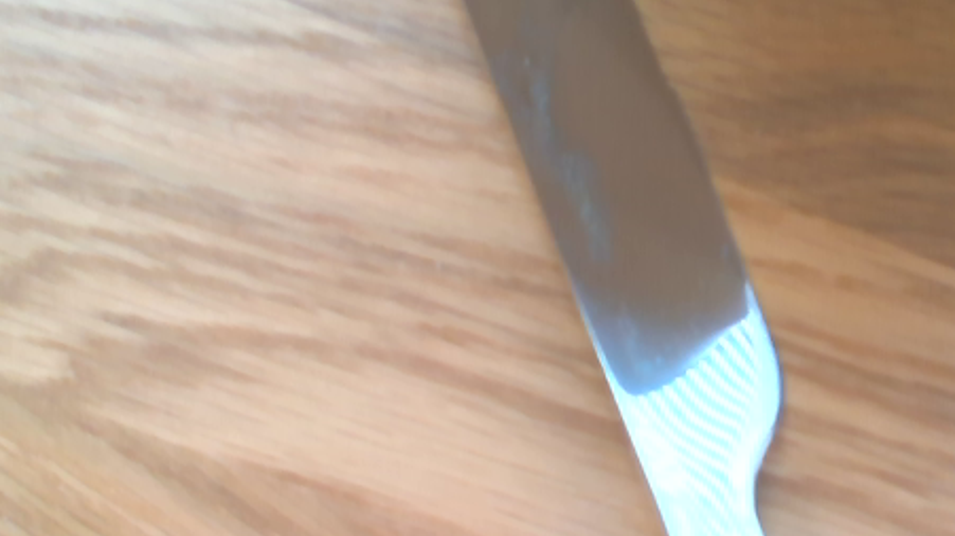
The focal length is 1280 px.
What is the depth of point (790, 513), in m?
0.13
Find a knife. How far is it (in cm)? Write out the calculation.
Pixel: (665, 301)
Edges: (631, 443), (779, 391)
Size in pixels = √((779 − 631)² + (443 − 391)²) = 157 px
Actual size ≈ 1.5 cm
Distance from the camera = focal length × actual size ÷ size in pixels = 1280 × 1.5 ÷ 157 = 12.2 cm
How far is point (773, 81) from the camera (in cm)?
12.5
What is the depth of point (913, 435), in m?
0.13
